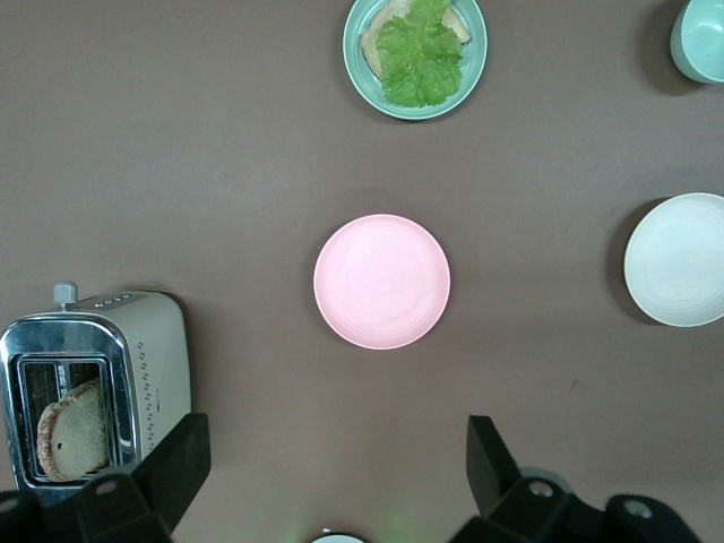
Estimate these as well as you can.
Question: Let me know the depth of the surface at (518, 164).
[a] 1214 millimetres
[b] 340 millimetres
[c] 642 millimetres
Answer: c

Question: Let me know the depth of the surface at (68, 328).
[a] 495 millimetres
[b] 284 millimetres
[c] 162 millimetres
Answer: a

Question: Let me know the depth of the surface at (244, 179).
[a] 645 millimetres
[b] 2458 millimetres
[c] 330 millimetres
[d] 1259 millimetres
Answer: a

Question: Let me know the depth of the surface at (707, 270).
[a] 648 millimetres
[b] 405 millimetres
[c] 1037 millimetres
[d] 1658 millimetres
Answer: a

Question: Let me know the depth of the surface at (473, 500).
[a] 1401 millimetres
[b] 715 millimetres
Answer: b

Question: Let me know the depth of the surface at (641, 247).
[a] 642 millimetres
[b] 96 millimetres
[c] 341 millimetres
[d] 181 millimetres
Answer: a

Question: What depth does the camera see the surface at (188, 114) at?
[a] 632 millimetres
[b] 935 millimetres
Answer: a

